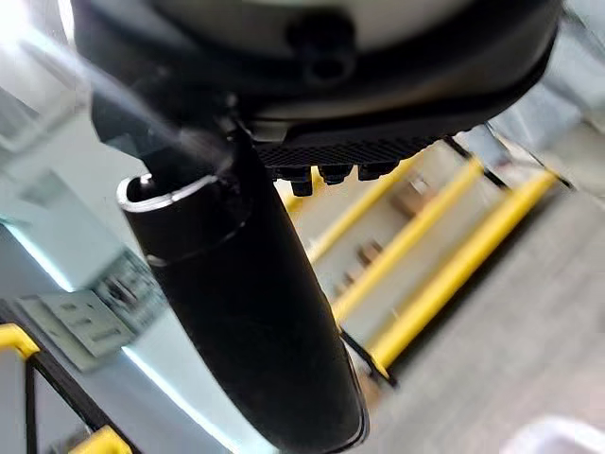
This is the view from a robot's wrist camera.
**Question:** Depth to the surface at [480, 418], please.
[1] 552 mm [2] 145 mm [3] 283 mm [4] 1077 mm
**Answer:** [4] 1077 mm

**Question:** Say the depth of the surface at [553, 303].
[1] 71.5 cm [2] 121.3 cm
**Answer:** [2] 121.3 cm

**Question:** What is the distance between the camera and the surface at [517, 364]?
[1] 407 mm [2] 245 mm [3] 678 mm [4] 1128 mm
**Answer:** [4] 1128 mm

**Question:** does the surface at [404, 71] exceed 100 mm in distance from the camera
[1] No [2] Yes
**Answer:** [1] No

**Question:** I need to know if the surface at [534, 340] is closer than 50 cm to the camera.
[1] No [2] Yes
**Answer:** [1] No

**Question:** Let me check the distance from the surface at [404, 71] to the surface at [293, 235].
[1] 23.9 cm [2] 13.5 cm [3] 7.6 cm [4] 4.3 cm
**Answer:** [4] 4.3 cm

